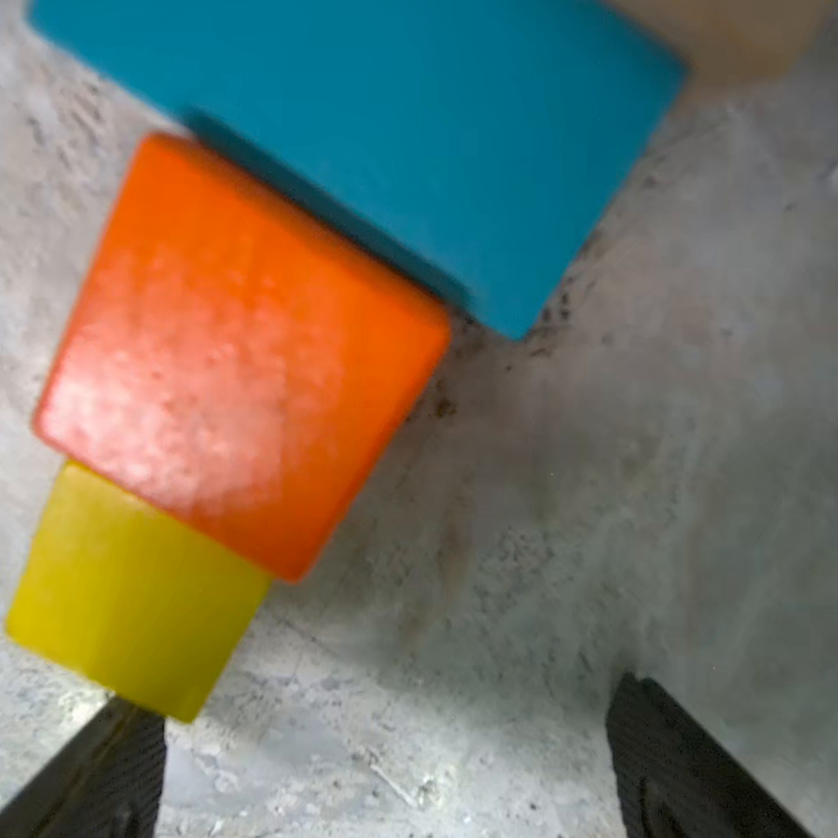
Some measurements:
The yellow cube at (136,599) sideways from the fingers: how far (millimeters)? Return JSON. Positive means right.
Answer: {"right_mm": -31}
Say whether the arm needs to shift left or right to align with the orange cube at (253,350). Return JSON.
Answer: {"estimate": "left"}
